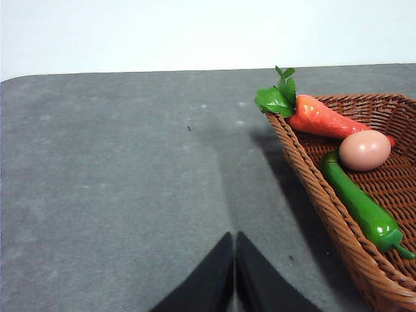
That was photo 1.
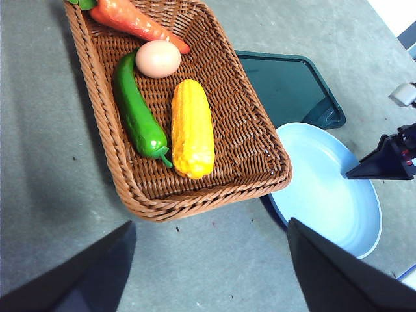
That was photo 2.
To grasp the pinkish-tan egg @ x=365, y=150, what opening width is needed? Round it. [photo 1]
The breadth of the pinkish-tan egg @ x=365, y=150 is about 5 cm.
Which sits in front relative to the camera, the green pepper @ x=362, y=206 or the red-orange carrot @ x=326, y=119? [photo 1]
Comparing the green pepper @ x=362, y=206 with the red-orange carrot @ x=326, y=119, the nearer to the camera is the green pepper.
